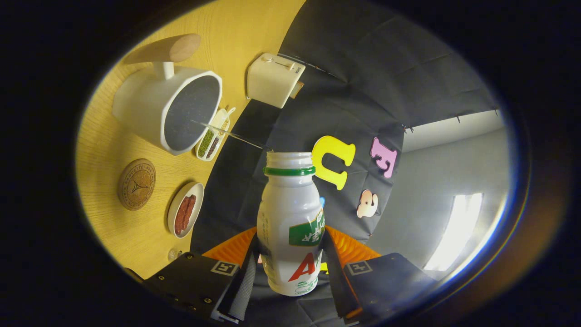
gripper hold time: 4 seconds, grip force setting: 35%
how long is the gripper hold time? the gripper hold time is 4 seconds.
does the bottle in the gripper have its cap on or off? the cap looks to be off
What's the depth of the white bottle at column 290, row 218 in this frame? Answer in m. ~0.096 m
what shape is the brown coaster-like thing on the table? round, like a disc
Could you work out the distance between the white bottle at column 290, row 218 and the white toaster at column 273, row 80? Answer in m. ~0.448 m
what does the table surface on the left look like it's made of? it looks like it's made of light wood.
